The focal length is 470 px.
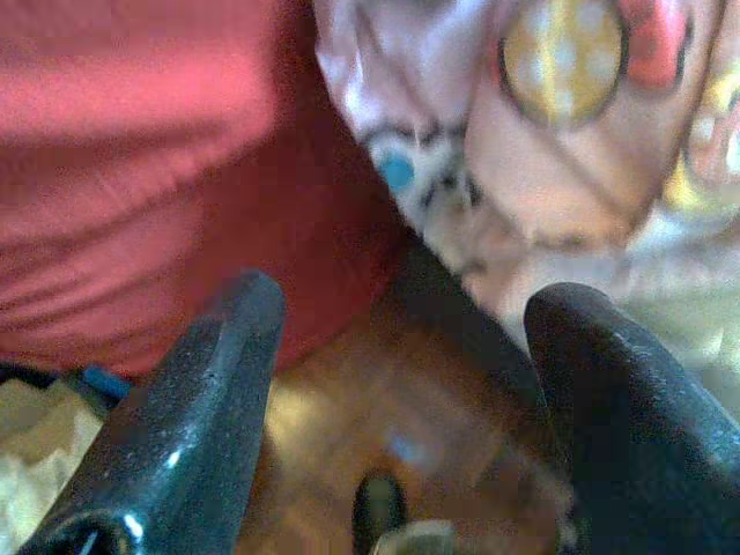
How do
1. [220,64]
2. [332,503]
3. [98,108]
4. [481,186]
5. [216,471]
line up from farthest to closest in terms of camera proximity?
1. [332,503]
2. [481,186]
3. [220,64]
4. [98,108]
5. [216,471]

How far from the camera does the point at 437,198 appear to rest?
0.305 metres

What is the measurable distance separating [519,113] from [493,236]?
83 millimetres

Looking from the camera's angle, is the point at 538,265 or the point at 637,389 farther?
the point at 538,265

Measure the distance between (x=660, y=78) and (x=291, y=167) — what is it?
0.228m

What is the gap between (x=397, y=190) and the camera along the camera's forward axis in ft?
0.962

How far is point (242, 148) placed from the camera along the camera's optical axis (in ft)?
0.938

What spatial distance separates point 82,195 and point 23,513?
446 mm

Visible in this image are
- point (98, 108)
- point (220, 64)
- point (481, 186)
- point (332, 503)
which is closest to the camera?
point (98, 108)

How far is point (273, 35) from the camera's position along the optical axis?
25.8cm

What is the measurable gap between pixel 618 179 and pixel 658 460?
20.7cm

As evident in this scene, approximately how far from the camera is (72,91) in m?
0.168

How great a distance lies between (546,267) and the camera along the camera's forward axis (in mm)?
280

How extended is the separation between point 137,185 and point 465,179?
7.41 inches

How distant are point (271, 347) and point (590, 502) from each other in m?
0.061

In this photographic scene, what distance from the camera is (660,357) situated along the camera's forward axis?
69mm

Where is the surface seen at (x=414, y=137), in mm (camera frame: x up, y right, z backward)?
(84, 27, -283)

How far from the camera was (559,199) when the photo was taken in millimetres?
252

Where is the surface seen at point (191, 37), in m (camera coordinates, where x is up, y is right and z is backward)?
(0.105, -0.078, -0.204)

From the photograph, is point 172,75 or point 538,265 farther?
point 538,265

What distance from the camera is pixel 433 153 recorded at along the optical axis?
0.933ft

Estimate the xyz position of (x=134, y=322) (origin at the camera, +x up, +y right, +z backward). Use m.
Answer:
(-0.033, -0.169, -0.335)
